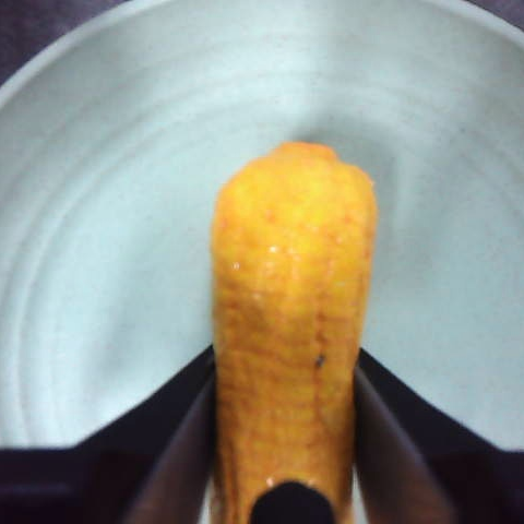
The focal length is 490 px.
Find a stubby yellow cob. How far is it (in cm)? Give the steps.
Location: (295, 215)
Endpoints: (214, 333), (360, 333)
Apparent span = 360 − 214 = 146 px
Actual span ≈ 3.3 cm
Distance = focal length × actual span / apparent span = 490 × 3.3 / 146 = 11.1 cm
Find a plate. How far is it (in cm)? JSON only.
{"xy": [72, 193], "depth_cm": 13.3}
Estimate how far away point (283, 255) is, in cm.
10.2
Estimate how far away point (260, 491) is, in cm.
10.0
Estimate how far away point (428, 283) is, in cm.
14.0
